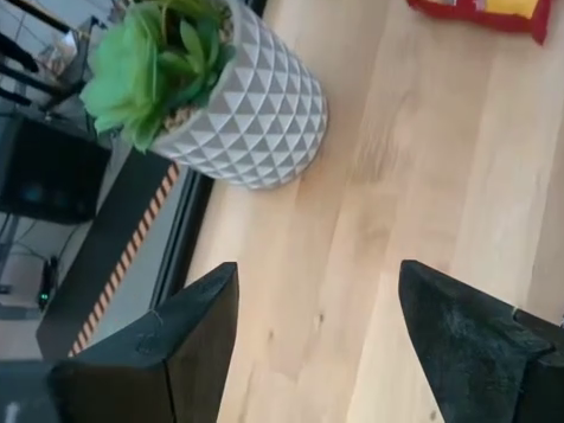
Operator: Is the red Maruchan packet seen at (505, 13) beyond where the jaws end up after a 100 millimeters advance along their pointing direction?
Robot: yes
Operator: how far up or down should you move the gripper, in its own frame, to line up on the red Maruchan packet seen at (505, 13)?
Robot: up 93 millimeters
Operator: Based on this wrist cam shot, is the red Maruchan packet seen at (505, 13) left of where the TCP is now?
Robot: no
